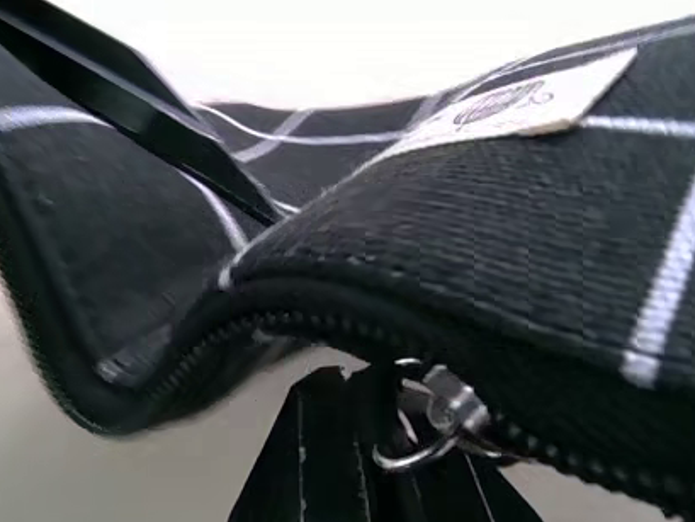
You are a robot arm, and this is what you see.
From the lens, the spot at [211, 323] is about 6.9 centimeters away.
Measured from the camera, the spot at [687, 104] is 6.9 centimeters away.
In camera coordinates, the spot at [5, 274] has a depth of 7.6 centimeters.
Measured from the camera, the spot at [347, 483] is 6.4 centimeters away.
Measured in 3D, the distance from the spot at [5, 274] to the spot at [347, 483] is 4.7 centimeters.
